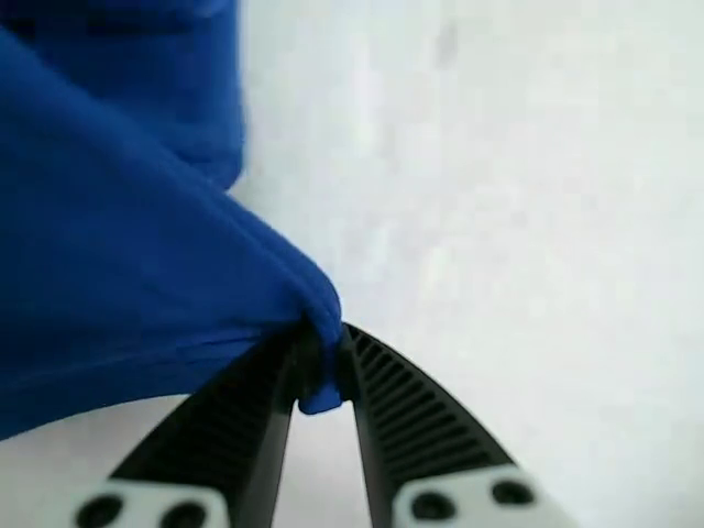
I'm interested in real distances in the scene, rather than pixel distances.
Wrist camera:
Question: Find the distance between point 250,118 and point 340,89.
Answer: 2.5 cm

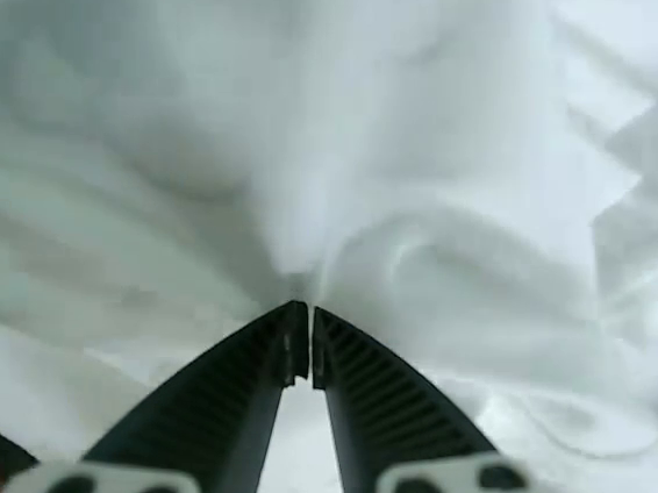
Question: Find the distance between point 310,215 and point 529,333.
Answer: 7.6 cm

